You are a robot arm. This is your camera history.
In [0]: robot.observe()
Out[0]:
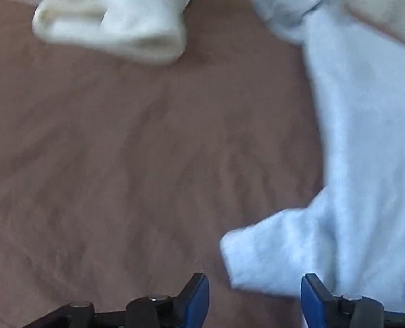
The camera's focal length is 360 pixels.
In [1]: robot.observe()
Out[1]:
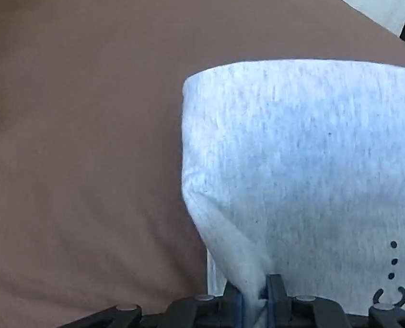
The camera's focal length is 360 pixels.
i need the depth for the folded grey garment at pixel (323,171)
17.8 centimeters
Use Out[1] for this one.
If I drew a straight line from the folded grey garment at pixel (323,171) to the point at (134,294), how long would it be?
12.1 centimeters
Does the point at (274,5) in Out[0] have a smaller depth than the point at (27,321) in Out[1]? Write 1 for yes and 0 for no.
0
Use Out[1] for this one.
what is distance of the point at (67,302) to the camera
16.5 centimeters
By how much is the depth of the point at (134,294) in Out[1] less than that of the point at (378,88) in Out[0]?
18.5 centimeters
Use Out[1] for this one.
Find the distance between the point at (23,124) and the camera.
20.4 centimeters
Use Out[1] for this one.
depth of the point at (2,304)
14.8 centimeters
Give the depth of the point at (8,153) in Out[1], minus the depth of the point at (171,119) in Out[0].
-9.3 centimeters
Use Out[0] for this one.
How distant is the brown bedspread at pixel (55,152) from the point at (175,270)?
12.0 centimeters
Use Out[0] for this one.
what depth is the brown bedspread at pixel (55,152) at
24.4 centimeters
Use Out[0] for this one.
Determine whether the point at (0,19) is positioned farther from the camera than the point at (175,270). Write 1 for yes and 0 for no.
1
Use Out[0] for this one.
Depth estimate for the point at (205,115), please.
29.4 centimeters
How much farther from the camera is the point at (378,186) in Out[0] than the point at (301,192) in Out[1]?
10.8 centimeters
